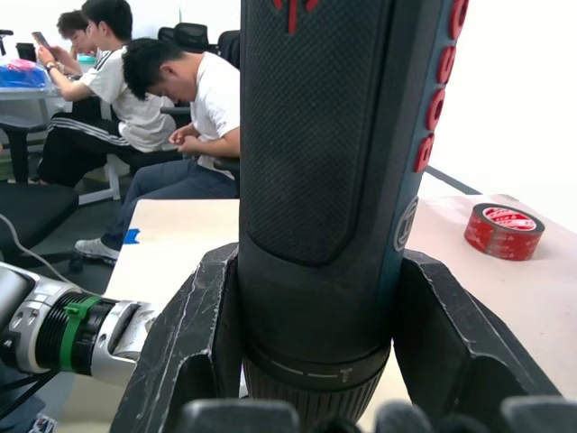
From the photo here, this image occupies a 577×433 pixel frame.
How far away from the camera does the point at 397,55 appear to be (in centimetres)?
5.1

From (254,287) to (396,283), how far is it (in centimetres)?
3.0

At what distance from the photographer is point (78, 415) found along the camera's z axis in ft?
0.89

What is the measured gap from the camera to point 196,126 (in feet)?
4.42

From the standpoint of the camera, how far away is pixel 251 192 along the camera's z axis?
0.07 metres

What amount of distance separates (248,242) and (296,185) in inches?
0.67

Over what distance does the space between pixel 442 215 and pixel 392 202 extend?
2.184 feet

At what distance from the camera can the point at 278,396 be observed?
7.9 centimetres

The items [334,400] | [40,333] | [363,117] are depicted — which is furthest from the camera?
[40,333]

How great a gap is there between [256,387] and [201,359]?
34 millimetres

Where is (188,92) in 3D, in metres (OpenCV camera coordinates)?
(-0.370, -0.440, 1.278)

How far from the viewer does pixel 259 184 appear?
0.06m

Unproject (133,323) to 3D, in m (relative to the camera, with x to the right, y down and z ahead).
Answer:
(-0.118, 0.082, 0.266)

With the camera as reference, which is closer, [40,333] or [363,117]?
[363,117]

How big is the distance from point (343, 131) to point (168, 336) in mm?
44

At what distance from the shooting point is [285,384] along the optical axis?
0.08 meters

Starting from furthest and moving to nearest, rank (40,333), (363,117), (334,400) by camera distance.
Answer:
(40,333) → (334,400) → (363,117)

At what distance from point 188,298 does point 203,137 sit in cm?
134.7

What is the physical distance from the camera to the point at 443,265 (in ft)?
0.24

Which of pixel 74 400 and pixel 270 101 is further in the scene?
pixel 74 400

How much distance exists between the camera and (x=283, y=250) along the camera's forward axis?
0.211ft

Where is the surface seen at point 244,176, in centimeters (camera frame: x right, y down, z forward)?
(-0.9, -0.7, 6.6)

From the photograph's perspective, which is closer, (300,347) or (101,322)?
(300,347)
